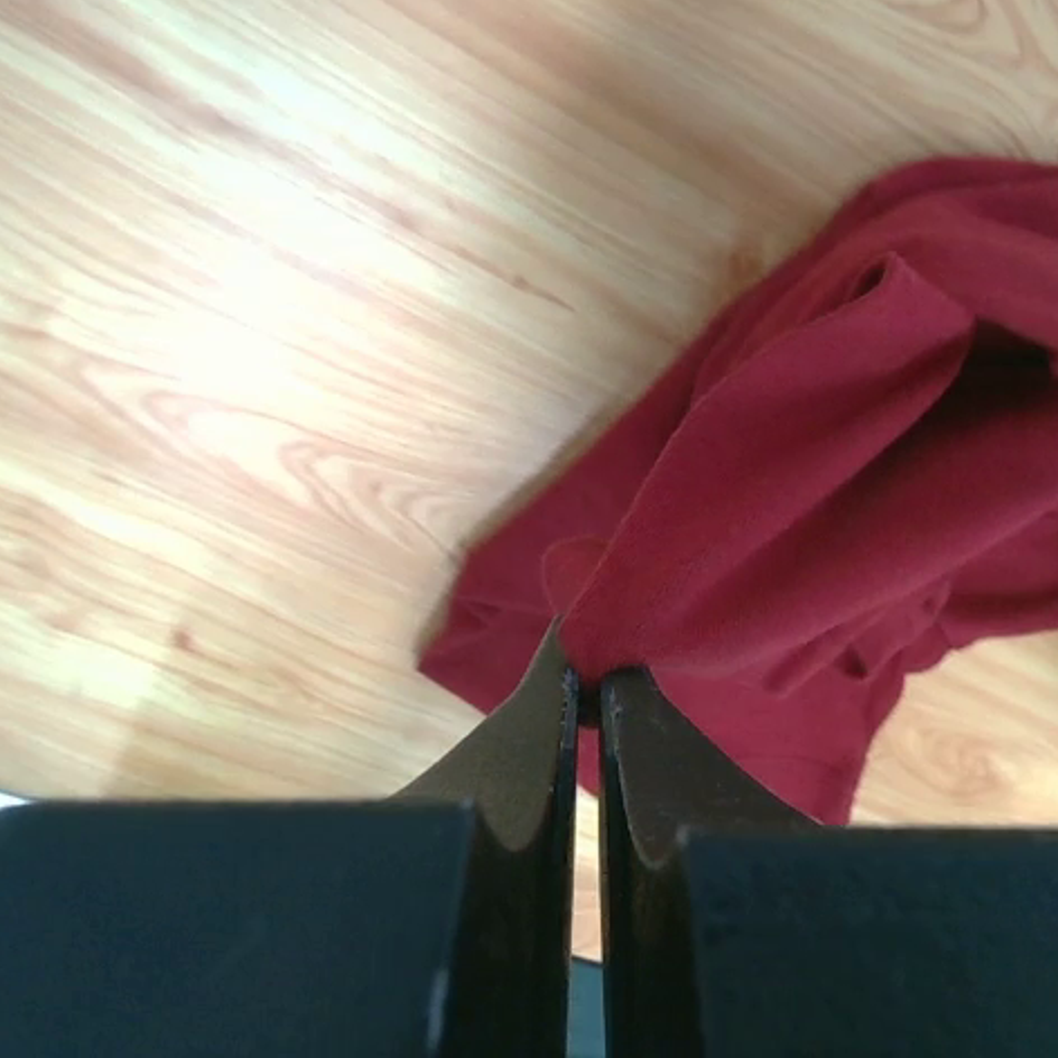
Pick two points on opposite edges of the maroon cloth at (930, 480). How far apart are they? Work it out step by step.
Physical span ~ 21.0 cm
Endpoints: (873, 733), (1003, 162)
Span in pixels = sqrt((1003 - 873)**2 + (733 - 162)**2) = 586 px
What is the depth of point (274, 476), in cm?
28.0
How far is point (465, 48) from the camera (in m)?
0.237
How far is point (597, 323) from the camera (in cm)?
27.4
